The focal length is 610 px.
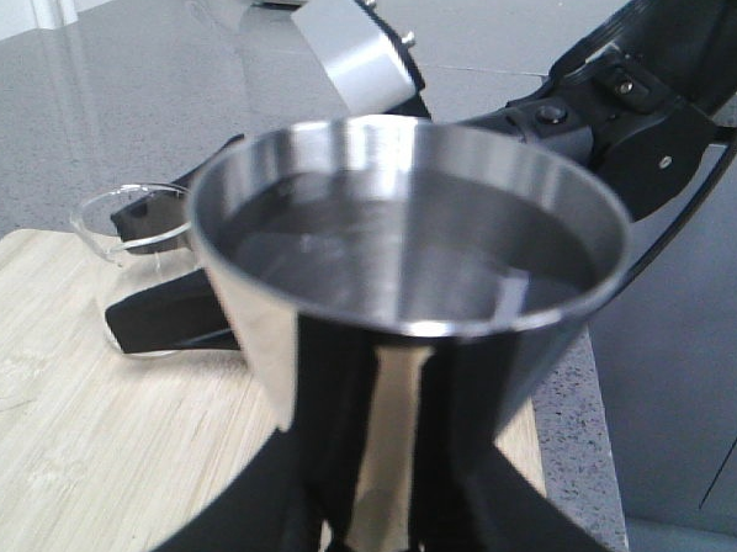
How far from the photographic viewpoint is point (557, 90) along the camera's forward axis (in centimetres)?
28.1

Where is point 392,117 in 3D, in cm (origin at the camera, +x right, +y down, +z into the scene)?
(0.4, -2.5, 9.6)

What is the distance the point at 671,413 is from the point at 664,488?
177 mm

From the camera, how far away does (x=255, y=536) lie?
0.221 ft

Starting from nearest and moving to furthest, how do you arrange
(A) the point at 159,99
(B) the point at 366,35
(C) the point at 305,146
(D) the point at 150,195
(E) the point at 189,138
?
1. (C) the point at 305,146
2. (B) the point at 366,35
3. (D) the point at 150,195
4. (E) the point at 189,138
5. (A) the point at 159,99

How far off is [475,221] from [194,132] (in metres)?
0.462

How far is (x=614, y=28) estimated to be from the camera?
10.56 inches

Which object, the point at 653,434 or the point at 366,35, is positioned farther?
the point at 653,434

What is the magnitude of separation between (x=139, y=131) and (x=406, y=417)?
0.508m

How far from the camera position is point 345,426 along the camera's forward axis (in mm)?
65

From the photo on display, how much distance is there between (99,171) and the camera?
447 mm

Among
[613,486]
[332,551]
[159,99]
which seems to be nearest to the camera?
[332,551]

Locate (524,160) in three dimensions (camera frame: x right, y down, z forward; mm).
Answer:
(24, -18, 93)

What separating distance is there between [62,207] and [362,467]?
0.394m

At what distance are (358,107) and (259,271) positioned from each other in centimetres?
14.6

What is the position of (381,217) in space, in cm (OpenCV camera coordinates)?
(0.2, -1.0, 9.9)

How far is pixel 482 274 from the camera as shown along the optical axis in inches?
3.99

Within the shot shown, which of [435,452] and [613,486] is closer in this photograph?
[435,452]

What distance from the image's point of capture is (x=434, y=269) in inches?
4.08

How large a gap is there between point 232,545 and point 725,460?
1.092 metres

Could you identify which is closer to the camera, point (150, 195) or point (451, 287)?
point (451, 287)

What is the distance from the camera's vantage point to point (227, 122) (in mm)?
537

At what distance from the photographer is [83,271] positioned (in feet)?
1.028
